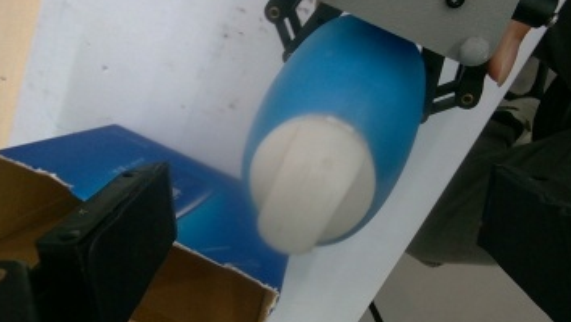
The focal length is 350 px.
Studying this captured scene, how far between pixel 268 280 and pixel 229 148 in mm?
188

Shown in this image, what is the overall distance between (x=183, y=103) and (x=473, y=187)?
40.2 cm

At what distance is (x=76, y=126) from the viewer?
42.8 cm

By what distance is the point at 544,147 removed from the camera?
0.493 metres

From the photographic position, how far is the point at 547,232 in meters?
0.072

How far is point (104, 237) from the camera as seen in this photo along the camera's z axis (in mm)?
67

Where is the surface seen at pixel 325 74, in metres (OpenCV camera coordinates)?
(0.012, -0.026, 0.105)

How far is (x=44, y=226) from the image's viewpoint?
0.357 m

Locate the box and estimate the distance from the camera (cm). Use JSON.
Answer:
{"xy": [112, 160], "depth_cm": 33.4}

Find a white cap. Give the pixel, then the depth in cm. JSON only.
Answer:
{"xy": [312, 179], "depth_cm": 8.2}

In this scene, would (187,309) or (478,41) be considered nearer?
(478,41)

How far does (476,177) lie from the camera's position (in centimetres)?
48.7

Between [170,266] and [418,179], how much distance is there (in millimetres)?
289

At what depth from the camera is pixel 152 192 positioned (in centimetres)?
8.8

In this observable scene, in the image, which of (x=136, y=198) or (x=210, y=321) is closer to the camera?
(x=136, y=198)

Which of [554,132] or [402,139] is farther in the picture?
[554,132]

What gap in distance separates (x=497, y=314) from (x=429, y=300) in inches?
9.16

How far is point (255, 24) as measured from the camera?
0.371 meters

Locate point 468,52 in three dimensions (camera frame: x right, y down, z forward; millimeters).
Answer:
(47, -28, 89)
